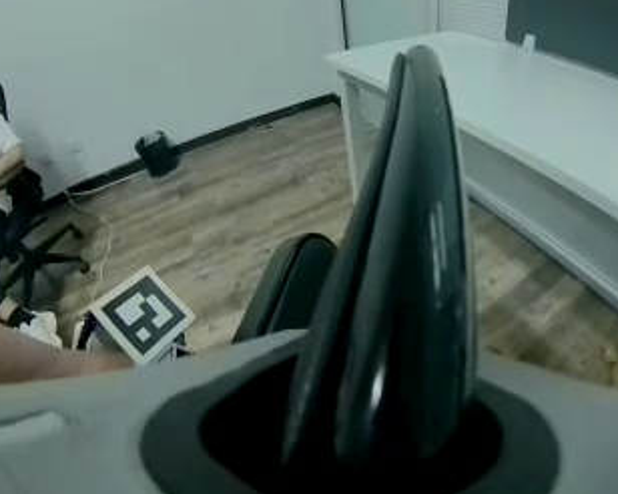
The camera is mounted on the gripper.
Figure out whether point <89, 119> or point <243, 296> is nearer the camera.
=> point <243, 296>
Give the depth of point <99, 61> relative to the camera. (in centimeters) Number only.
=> 151
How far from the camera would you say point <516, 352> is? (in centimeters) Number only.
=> 86
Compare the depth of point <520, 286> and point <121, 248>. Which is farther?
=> point <121, 248>
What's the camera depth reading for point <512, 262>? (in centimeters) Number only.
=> 107
